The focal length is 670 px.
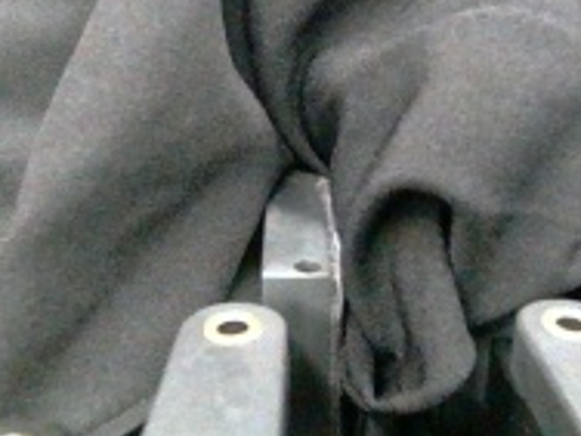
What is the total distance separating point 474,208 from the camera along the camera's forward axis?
0.08 metres

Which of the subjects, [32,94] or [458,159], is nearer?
[458,159]

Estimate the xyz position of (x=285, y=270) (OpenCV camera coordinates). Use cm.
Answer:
(-0.1, 0.7, 8.8)

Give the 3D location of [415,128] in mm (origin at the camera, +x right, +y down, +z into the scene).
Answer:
(16, -11, 83)

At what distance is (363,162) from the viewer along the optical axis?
0.09 metres

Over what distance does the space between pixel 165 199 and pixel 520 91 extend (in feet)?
0.18

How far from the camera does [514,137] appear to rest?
0.08 metres

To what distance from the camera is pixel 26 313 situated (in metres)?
0.10

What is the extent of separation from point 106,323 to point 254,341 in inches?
1.46

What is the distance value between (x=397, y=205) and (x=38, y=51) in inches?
2.82

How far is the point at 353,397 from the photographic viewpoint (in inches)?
3.43

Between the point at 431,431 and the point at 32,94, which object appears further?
the point at 32,94

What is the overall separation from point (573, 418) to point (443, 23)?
5.0cm

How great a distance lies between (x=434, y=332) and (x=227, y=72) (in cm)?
4.7

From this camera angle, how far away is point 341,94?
0.09 meters

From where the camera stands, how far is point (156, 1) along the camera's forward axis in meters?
0.09

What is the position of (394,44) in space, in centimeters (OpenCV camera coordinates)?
(1.4, -2.3, 8.9)

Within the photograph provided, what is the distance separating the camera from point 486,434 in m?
0.08

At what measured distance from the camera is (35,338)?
9.8cm

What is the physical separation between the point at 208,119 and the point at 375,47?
0.03 metres
